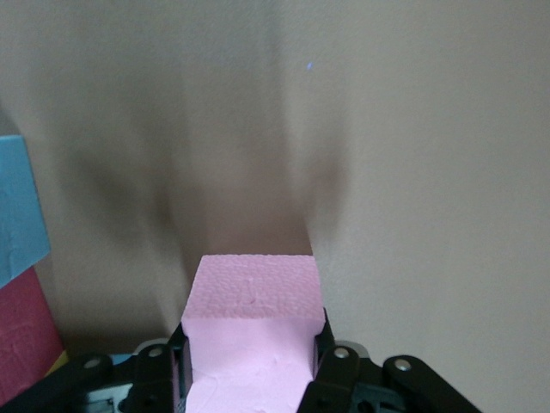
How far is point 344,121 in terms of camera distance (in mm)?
160

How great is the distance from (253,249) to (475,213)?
0.121m

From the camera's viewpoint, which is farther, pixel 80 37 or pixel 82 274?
pixel 82 274

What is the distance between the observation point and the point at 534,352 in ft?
0.692

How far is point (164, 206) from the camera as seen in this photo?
167mm

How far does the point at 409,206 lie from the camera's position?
0.175 m

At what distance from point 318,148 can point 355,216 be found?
1.62 inches

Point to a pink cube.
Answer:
[251, 288]

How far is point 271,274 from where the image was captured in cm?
15.1

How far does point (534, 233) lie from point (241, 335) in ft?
0.564

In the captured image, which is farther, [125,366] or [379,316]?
[379,316]

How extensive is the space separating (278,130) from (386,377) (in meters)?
0.111

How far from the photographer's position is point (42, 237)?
0.165 metres

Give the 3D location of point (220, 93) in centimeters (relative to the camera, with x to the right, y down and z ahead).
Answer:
(-2.6, -5.3, 15.2)

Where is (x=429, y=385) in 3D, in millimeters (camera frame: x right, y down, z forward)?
(45, 52, 98)

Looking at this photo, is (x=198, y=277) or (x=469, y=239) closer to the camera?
(x=198, y=277)

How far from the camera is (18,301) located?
160mm

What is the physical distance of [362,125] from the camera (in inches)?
6.32
